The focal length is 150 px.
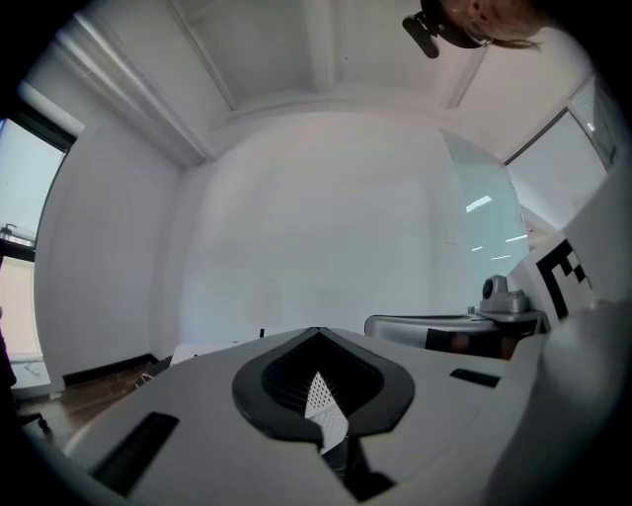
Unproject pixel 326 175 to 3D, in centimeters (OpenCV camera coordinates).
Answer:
(6.2, -50.2, 90.3)

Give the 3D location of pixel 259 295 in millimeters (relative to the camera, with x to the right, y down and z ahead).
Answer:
(-211, 155, 515)

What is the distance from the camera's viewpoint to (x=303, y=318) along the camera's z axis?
30.47 inches

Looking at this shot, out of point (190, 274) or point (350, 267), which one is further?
point (190, 274)

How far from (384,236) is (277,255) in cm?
62.2

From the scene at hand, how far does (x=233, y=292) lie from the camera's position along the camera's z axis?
835 millimetres

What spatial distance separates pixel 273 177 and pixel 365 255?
2.611 ft

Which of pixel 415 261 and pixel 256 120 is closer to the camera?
pixel 415 261

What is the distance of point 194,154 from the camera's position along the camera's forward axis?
97.0 cm

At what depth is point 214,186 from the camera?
995 mm

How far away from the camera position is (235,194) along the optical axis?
0.954 metres

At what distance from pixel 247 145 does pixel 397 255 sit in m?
1.411

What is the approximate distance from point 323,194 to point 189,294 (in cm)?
116.9

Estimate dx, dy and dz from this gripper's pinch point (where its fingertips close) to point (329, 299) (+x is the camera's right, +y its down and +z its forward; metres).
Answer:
(0.059, 0.201, 0.669)

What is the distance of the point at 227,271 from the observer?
86.2 cm

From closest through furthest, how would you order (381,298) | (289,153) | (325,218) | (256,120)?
(381,298), (325,218), (289,153), (256,120)

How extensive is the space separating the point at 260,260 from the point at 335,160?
2.685 feet

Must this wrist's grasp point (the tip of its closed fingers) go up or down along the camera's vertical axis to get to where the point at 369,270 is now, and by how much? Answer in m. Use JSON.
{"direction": "down", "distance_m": 0.043}

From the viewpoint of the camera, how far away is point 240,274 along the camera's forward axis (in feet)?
2.788

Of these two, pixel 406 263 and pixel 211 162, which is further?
pixel 211 162

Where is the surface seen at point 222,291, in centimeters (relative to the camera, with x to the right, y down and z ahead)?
(-59.8, 24.4, 84.3)

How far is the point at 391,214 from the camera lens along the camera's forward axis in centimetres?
82.1

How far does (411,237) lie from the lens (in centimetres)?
78.9

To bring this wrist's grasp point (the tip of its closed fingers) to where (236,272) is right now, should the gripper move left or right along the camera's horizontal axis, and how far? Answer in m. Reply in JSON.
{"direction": "left", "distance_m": 0.505}

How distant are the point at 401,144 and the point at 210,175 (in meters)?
1.551

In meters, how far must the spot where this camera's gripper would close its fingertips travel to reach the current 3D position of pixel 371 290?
0.732

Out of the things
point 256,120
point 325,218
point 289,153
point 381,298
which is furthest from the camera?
point 256,120
